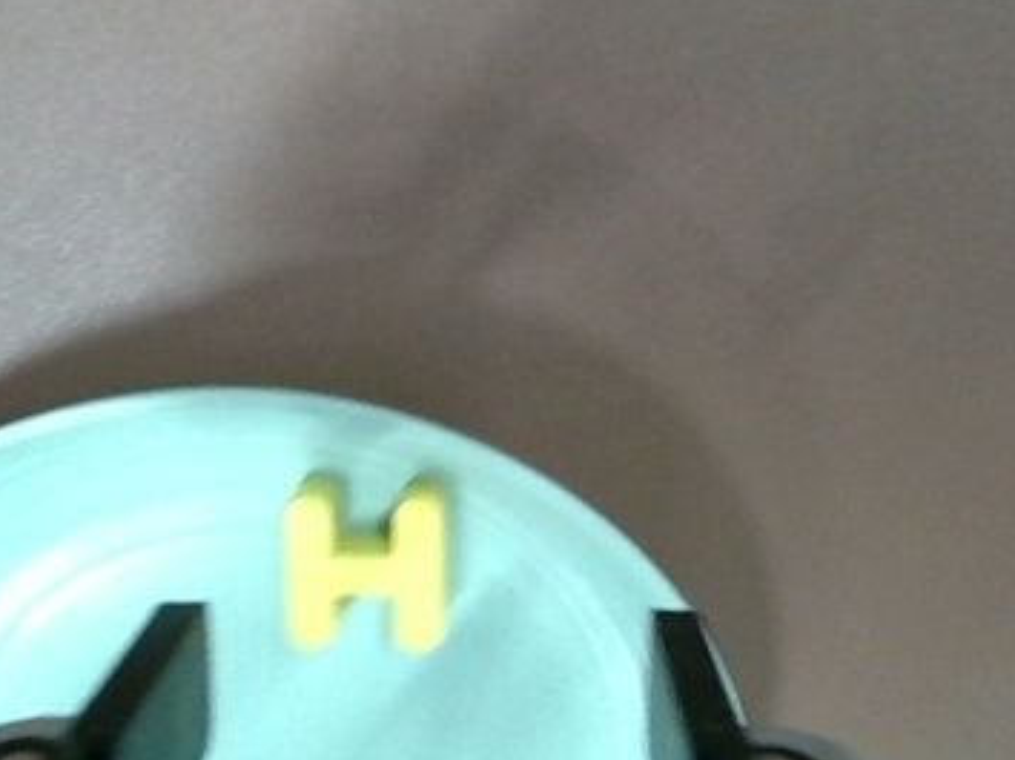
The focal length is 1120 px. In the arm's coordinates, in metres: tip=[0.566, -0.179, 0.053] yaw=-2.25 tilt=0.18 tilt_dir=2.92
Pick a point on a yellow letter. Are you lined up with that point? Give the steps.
Yellow letter: at (334, 563)
Where the gripper would land: (424, 550)
Offset right in the picture ≈ -0.017 m
Offset up in the picture ≈ -0.001 m
Picture right, in the arm's axes = (cos(yaw), sin(yaw)) = (cos(-2.25), sin(-2.25)) = (-0.628, -0.778)
Picture up, in the arm's axes = (-sin(yaw), cos(yaw)) = (0.778, -0.628)
Move = offset right × picture right + offset up × picture up = -0.017 × (-0.628, -0.778) + (-0.001) × (0.778, -0.628) = (0.010, 0.014) m
Target = tip + move = (0.566, -0.179) + (0.010, 0.014) = (0.576, -0.165) m
Length of the move = √(0.010² + 0.014²) = 0.017 m
Lined up (within 0.02 m)? 0.017 < 0.02, so yes
